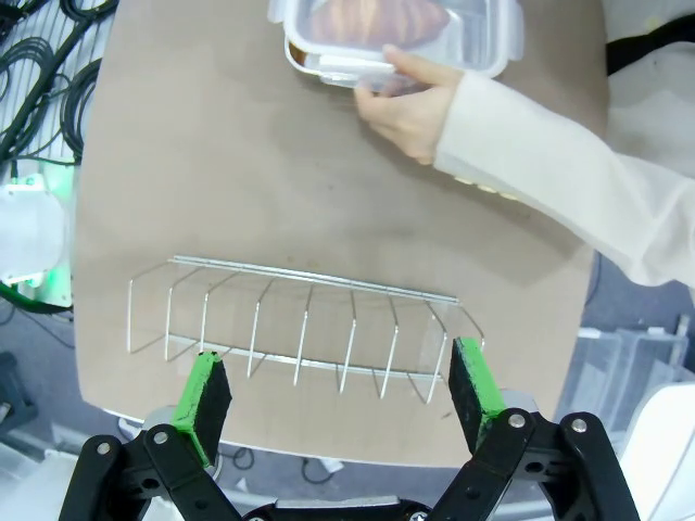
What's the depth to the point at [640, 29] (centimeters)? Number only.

29.6

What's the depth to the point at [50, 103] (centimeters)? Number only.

47.6

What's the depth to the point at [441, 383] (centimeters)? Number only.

41.4

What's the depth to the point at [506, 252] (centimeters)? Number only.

39.5

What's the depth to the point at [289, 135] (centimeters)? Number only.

37.5

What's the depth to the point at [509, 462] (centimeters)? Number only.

7.7

